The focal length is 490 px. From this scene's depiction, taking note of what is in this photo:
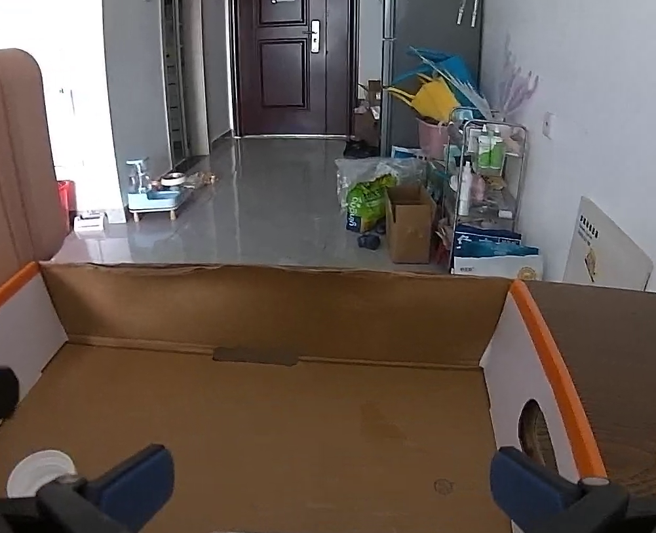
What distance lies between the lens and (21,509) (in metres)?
0.069

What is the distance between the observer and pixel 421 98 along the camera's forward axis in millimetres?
2372

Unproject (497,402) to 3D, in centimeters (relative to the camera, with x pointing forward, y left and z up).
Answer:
(26.7, -10.0, -7.8)

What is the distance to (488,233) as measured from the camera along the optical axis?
5.885ft

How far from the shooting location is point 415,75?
2458 mm

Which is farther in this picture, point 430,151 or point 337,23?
point 337,23

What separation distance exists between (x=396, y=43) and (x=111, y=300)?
267.9 cm

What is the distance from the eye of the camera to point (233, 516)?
0.211m

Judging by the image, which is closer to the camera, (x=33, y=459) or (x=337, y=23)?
(x=33, y=459)

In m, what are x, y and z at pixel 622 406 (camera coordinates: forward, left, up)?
(0.277, -0.200, -0.088)

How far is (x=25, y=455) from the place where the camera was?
0.236 meters

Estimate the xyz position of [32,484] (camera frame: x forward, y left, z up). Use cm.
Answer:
(20.0, 15.5, -10.7)

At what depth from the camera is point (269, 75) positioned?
435.9 centimetres

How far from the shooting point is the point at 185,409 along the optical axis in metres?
0.278

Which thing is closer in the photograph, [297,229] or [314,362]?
[314,362]

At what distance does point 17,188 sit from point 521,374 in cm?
40.9

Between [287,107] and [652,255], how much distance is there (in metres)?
4.051

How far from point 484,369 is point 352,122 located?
4.314m

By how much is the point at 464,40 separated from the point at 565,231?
1660mm

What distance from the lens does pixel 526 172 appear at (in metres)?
1.776

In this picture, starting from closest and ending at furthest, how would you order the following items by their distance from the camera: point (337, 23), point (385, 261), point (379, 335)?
point (379, 335) → point (385, 261) → point (337, 23)

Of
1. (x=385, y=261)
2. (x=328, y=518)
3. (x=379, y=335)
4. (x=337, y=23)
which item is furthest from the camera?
(x=337, y=23)

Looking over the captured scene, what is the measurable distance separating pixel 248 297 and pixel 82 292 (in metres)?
0.124
